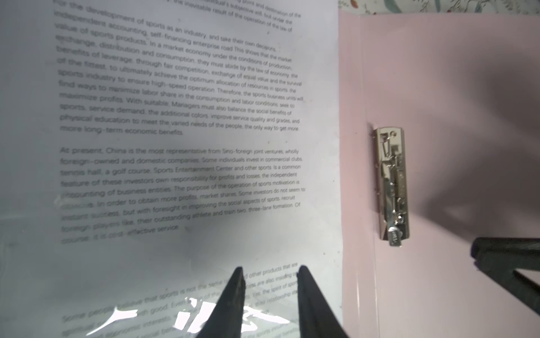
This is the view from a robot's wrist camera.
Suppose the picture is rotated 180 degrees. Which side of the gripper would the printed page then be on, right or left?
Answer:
right
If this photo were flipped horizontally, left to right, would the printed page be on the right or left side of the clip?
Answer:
right
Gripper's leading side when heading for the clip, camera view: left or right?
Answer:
right
